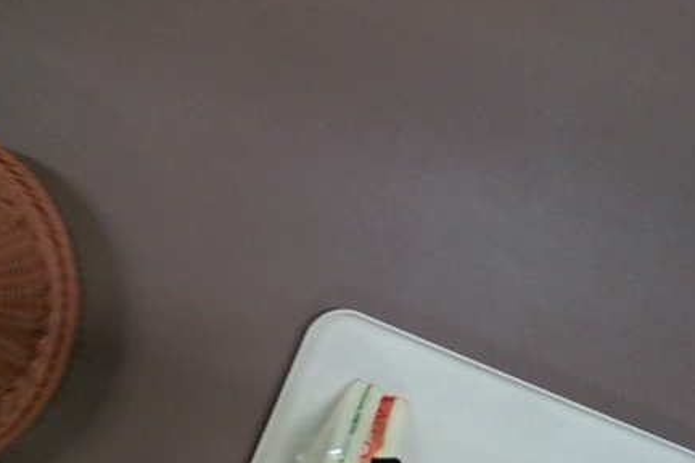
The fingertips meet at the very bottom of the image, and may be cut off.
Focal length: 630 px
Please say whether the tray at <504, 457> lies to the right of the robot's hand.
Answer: yes
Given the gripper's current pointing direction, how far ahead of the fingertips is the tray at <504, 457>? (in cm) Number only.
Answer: 34
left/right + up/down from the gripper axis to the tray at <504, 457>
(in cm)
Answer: right 21; down 18
